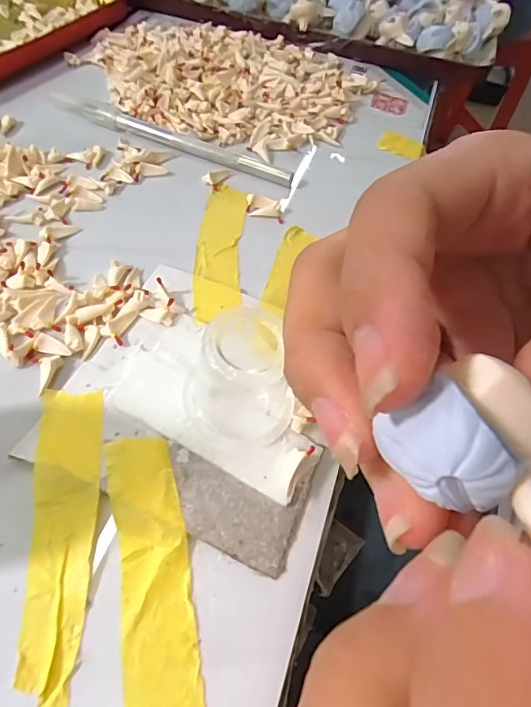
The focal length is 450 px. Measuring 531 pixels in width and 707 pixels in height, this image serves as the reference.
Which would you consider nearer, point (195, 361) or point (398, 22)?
point (195, 361)

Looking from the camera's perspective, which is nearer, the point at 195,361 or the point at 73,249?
the point at 195,361

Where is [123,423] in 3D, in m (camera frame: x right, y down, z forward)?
(-0.047, 0.023, 0.149)

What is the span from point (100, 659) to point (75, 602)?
0.015 m

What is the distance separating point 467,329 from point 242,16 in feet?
1.044

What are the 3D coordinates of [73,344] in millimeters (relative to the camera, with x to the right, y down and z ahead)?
(-71, -4, 162)

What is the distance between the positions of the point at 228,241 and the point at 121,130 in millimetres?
102

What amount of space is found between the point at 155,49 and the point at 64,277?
0.192 metres

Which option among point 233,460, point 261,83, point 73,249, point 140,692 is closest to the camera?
point 140,692

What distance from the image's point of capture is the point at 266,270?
200mm

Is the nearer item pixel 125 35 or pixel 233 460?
pixel 233 460

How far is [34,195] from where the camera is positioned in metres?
0.203

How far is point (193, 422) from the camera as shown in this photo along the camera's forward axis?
0.150 meters

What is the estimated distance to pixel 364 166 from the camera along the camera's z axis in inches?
9.87

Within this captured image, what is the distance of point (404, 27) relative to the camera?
29.9cm

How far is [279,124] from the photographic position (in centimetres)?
25.6

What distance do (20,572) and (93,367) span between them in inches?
2.62

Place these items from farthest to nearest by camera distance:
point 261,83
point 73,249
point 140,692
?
point 261,83
point 73,249
point 140,692

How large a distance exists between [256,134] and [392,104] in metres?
0.107

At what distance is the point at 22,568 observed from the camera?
0.128 metres

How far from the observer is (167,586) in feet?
0.427

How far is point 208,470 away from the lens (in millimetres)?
145

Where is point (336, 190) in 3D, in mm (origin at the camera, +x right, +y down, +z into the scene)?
(38, -88, 239)
